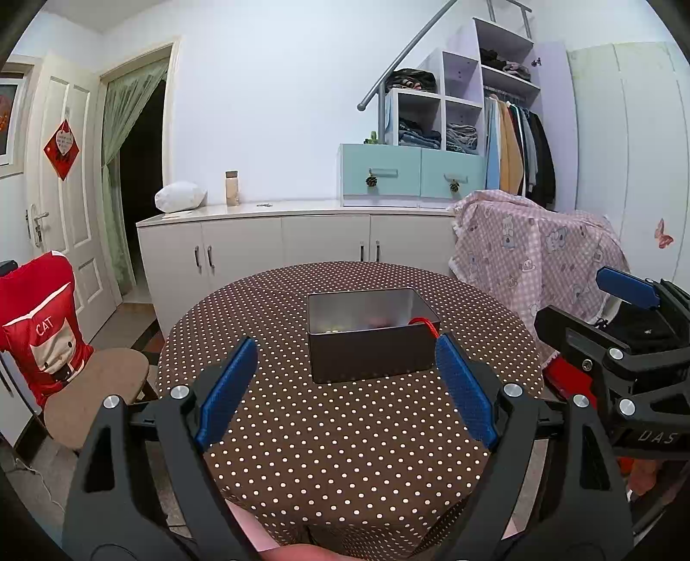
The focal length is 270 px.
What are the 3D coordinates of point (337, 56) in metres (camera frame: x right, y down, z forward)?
(-0.053, -1.246, 1.215)

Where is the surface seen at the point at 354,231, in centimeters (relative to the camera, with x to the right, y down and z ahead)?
(3.3, -14.9, 111.9)

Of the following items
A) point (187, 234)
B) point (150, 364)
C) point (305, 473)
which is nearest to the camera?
point (305, 473)

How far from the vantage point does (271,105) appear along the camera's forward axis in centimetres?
129.6

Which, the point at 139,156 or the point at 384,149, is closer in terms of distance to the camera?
the point at 384,149

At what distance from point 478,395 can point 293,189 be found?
5.051 ft

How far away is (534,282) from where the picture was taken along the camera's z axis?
71.8cm

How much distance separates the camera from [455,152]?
44.46 inches

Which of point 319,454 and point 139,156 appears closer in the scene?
point 319,454

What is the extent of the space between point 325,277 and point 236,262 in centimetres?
71.3

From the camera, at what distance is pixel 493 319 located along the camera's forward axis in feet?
1.237

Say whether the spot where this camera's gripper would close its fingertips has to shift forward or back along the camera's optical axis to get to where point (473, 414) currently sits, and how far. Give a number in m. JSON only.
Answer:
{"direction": "back", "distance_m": 0.061}

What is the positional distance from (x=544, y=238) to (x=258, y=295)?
34.50 inches

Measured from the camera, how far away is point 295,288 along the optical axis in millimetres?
500

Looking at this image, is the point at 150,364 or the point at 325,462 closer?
the point at 325,462

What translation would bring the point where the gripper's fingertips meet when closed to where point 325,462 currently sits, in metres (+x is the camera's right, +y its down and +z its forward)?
(-0.017, 0.126, 0.045)

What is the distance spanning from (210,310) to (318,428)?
0.295 meters

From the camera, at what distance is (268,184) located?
1460 millimetres

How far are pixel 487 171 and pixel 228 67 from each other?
5.309ft

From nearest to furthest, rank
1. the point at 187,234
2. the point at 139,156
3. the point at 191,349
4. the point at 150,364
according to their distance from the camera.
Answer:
the point at 191,349 < the point at 187,234 < the point at 150,364 < the point at 139,156

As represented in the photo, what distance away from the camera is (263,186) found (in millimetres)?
1462

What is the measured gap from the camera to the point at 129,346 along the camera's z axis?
1217mm

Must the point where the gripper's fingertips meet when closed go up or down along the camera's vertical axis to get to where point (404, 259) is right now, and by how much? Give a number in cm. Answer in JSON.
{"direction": "up", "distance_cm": 7.0}

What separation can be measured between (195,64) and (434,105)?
1.505 m

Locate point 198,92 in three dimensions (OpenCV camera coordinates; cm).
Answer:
(-92.5, -108.7, 120.6)

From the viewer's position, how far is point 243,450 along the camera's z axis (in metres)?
0.176

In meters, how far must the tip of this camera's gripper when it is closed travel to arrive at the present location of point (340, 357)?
0.141
